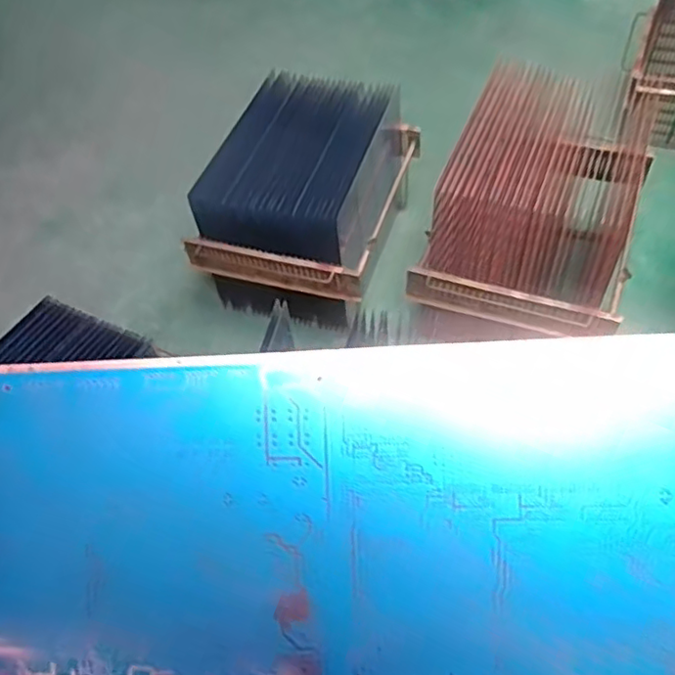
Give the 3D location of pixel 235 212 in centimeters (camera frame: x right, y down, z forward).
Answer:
(-19.6, -23.4, 117.5)

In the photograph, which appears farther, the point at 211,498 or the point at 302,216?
the point at 302,216

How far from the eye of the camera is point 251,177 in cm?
122.7

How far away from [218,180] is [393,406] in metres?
0.988

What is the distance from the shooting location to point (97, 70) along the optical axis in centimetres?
220.3

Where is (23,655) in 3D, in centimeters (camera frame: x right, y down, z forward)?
(-20.4, 20.7, 37.4)

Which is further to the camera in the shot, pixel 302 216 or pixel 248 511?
pixel 302 216

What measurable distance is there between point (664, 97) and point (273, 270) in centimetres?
109.9

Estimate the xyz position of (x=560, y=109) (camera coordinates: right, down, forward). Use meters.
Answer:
(0.423, -0.430, 1.195)

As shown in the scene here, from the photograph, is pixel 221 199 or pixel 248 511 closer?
pixel 248 511

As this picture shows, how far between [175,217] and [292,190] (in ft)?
2.141

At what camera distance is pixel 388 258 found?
5.115 feet

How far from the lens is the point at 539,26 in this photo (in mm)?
2155

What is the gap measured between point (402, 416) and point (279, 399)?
0.246ft

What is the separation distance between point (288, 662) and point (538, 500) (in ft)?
0.585

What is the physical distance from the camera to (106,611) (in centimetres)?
37.0

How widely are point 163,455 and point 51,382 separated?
0.086 m

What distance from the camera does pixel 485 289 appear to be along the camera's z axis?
113.8 centimetres

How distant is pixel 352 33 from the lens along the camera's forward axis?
2.212 meters

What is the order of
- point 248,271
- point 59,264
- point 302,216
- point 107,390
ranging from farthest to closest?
1. point 59,264
2. point 248,271
3. point 302,216
4. point 107,390

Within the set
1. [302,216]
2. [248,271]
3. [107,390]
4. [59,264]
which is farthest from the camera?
[59,264]

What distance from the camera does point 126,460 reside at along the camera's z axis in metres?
0.378

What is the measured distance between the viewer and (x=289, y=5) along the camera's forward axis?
2.392 metres
